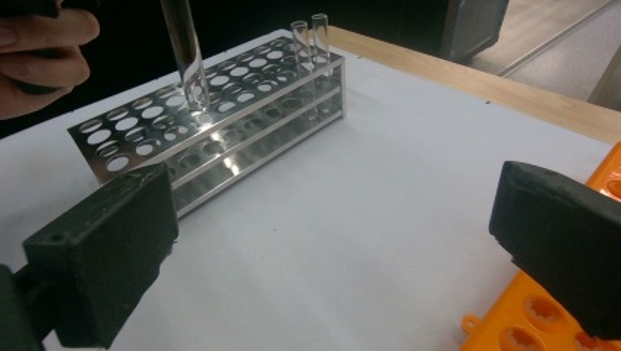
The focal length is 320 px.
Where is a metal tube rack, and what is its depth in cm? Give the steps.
Position in the image: (277, 100)
Endpoints: (100, 183), (343, 76)
Span in the image = √((343 - 100)² + (183 - 76)²) = 266 px
Actual span ≈ 24.2 cm
Depth = focal length · actual span / span in the image = 320 · 24.2 / 266 = 29.1 cm
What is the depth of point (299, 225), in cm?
26.7
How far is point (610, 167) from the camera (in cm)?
21.6
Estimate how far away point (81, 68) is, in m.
0.215
